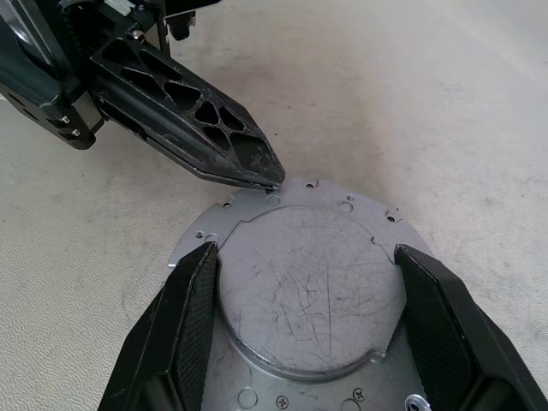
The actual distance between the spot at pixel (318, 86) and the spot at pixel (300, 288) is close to 168 mm.
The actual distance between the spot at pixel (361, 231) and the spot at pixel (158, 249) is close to 86 mm.
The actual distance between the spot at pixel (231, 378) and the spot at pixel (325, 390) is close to 24 mm.
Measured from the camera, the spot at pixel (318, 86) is 226 mm away.
